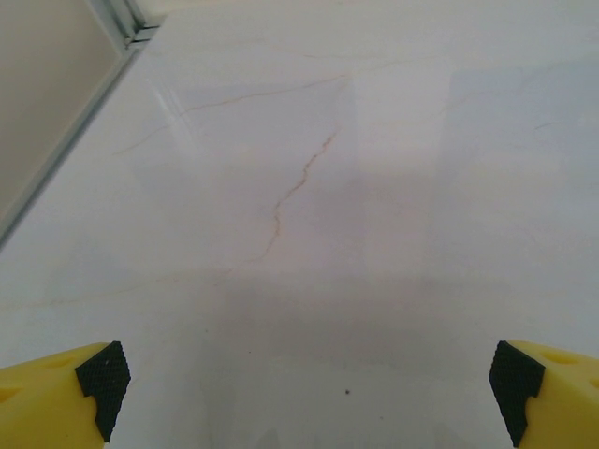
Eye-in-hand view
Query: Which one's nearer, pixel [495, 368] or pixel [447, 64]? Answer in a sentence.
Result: For pixel [495, 368] versus pixel [447, 64], closer to the camera is pixel [495, 368].
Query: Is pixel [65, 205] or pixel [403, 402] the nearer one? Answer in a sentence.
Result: Depth-wise, of pixel [65, 205] and pixel [403, 402], the nearer is pixel [403, 402].
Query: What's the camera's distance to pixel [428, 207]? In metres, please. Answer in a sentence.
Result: Pixel [428, 207] is at a depth of 0.199 m.
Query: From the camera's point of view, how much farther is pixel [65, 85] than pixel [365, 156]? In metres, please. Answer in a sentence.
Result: Along the optical axis, pixel [65, 85] is offset behind pixel [365, 156] by 0.138 m.
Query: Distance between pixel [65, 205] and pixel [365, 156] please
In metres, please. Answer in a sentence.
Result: Between pixel [65, 205] and pixel [365, 156], the distance is 0.207 m.
